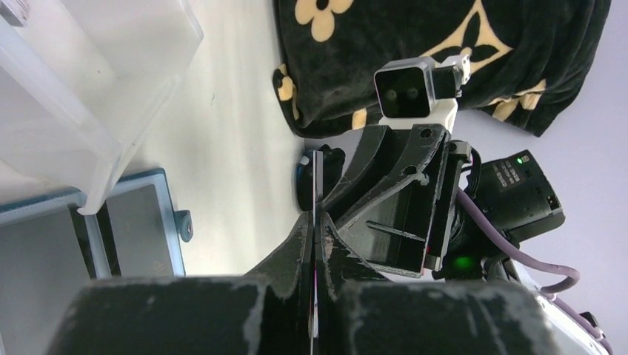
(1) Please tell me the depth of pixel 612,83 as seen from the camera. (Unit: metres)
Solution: Estimated at 0.615 m.
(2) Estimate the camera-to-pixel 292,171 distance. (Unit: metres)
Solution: Roughly 0.632 m.
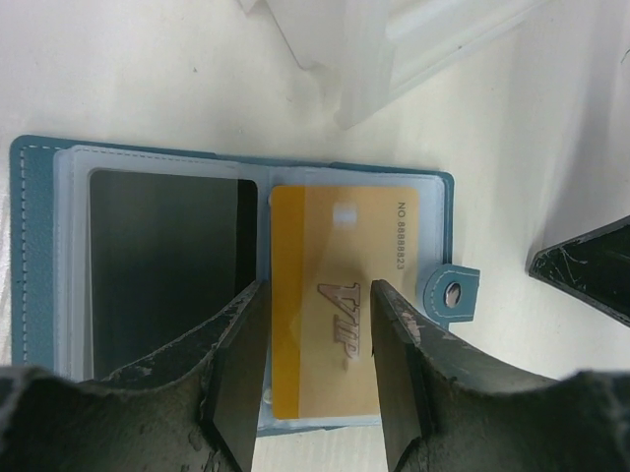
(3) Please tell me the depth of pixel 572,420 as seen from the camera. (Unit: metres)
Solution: Estimated at 0.034 m.
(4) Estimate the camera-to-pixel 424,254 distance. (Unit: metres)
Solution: Roughly 0.176 m.
